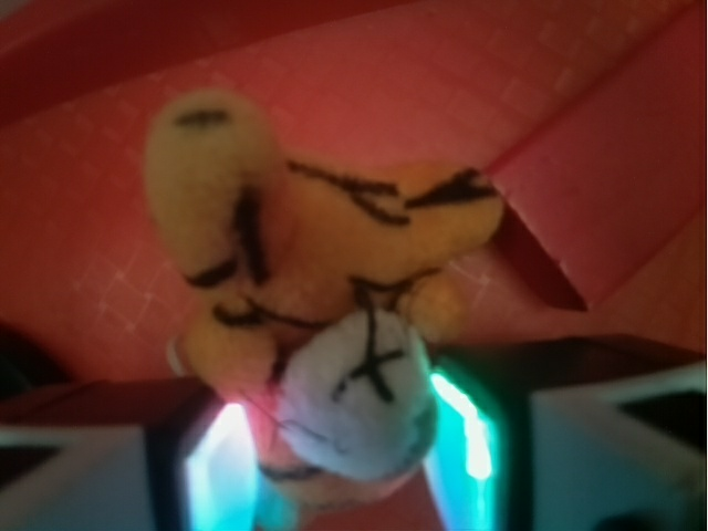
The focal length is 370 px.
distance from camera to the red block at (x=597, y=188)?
2.3 inches
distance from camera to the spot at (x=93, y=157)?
3.2 inches
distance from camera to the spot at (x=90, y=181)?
3.1 inches
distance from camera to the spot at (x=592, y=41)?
2.8 inches
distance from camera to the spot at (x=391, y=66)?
3.0 inches
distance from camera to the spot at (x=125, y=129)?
3.1 inches
